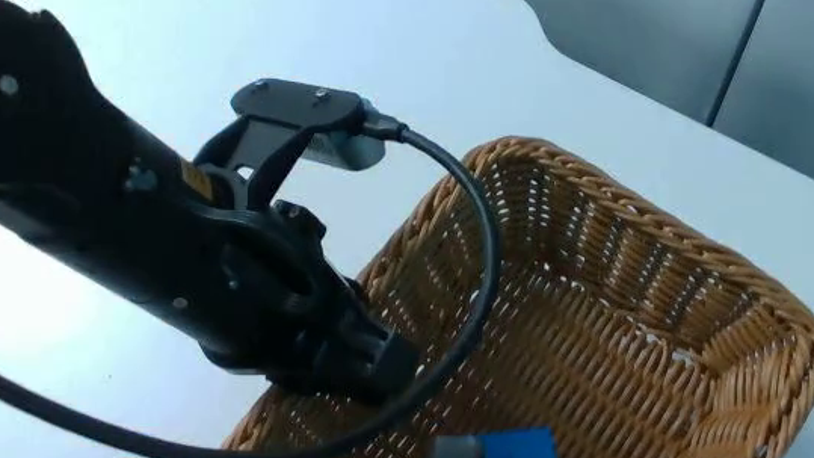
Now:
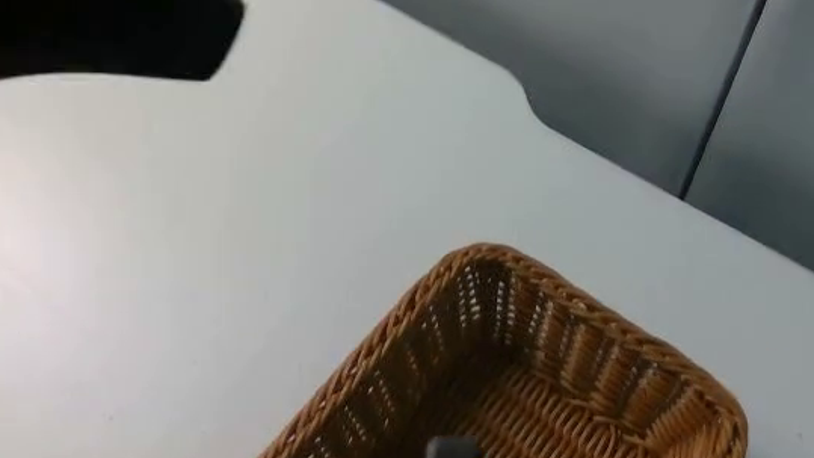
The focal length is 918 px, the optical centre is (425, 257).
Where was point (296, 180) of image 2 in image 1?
hidden
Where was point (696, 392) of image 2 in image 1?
[766, 305]
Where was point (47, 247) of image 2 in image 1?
hidden
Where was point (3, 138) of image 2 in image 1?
out of view
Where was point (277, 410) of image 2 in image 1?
hidden
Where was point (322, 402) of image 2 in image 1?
hidden
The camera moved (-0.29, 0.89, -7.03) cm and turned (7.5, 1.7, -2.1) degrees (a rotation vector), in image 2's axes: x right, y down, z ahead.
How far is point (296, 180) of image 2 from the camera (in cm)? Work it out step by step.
Match in image 1: hidden, so can't triangulate
Depth by eye ≈ 62.9 cm
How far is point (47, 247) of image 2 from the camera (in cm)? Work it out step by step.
Match in image 1: hidden, so can't triangulate
Depth by eye ≈ 59.3 cm
